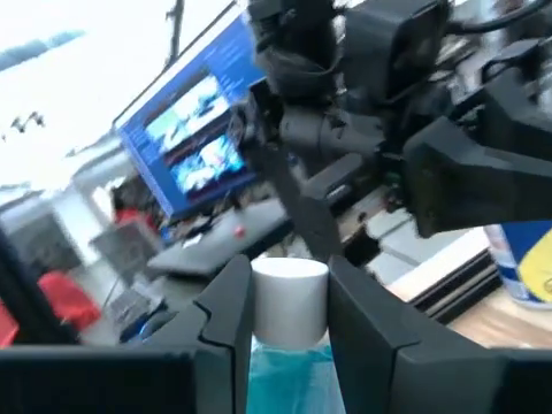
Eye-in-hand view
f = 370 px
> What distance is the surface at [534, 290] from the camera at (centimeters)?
Around 51.7 centimeters.
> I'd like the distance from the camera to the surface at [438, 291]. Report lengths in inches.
Around 25.2 inches.
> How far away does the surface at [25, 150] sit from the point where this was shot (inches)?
Around 157.8 inches.
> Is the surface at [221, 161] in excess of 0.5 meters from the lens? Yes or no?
Yes.
